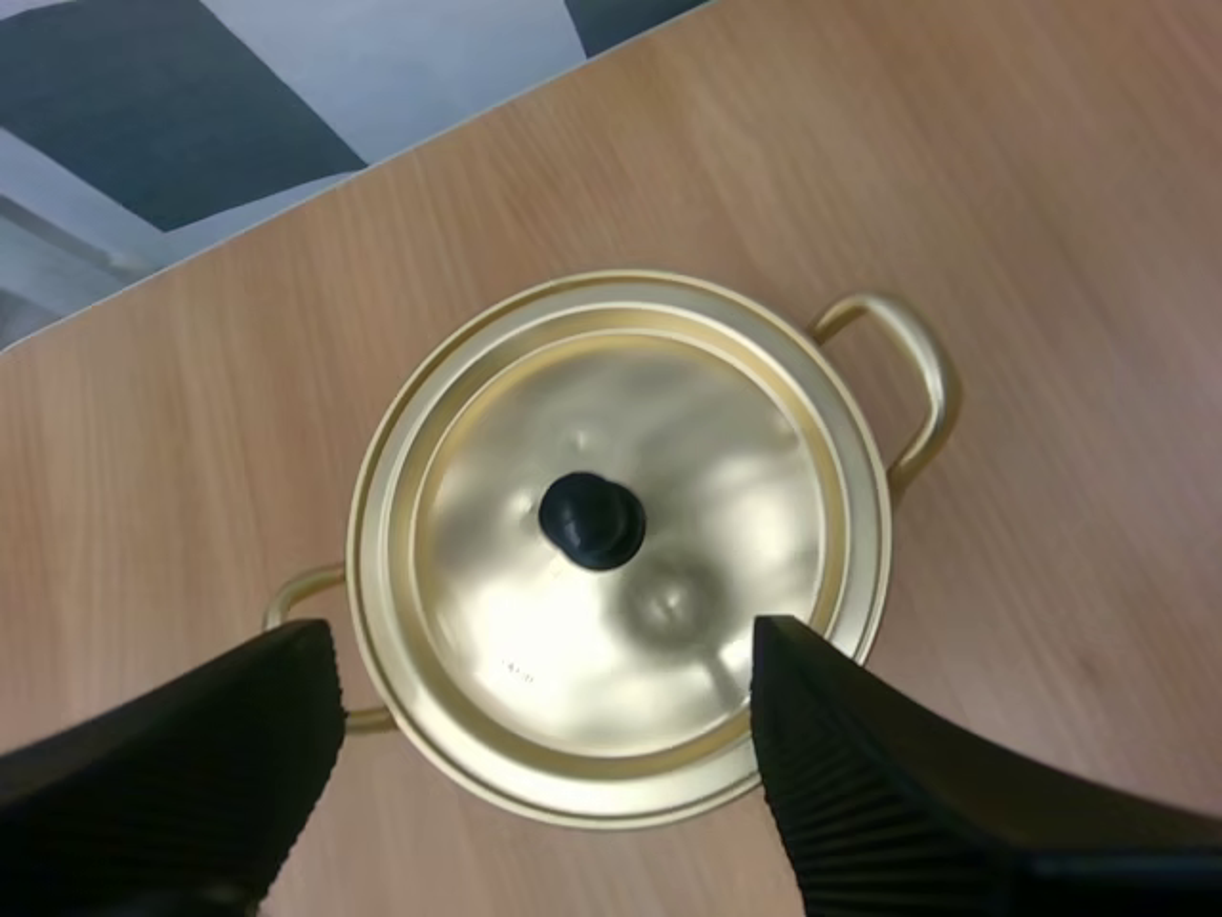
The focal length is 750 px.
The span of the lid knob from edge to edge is 30 millimeters.
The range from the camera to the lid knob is 205 millimeters.
